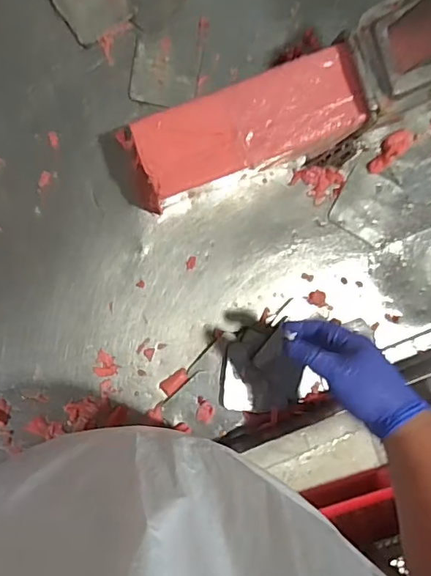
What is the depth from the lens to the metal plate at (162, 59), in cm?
65.9
